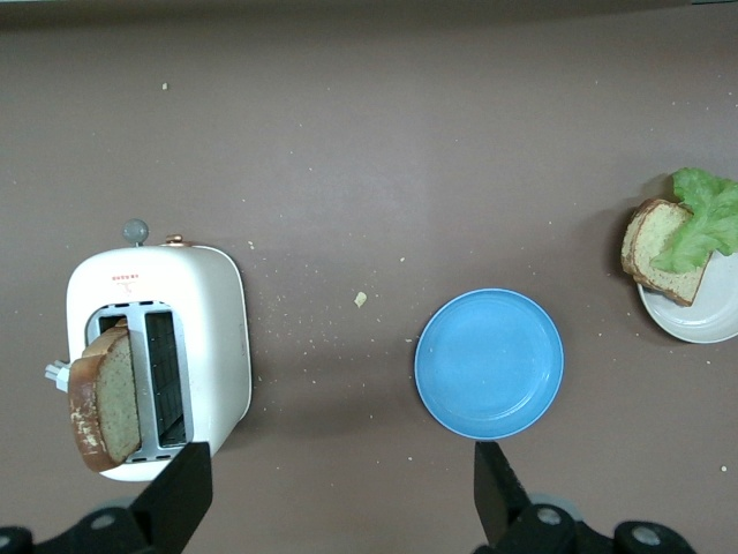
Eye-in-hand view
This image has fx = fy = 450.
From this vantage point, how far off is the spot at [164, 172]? 55.8 cm
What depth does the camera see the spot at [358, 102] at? 57.1 cm
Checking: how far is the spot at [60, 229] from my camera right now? 55.2 cm
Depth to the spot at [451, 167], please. 58.4 cm
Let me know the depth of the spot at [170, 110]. 55.5 cm
